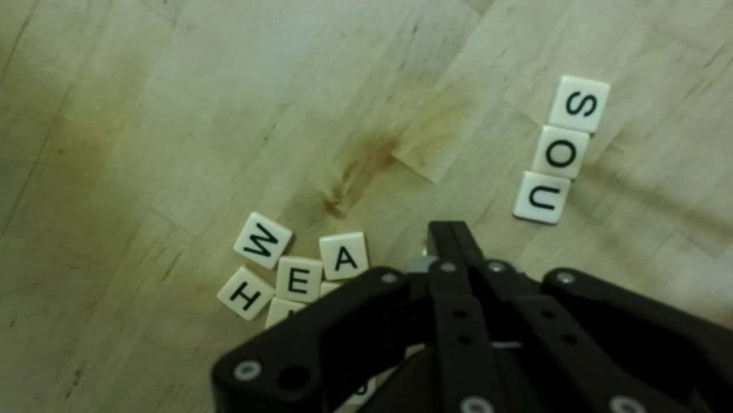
[INFO] the tile at (263, 238) width estimate: 0.019 metres
[INFO] the tile at (263, 238) depth from viewpoint: 0.174 metres
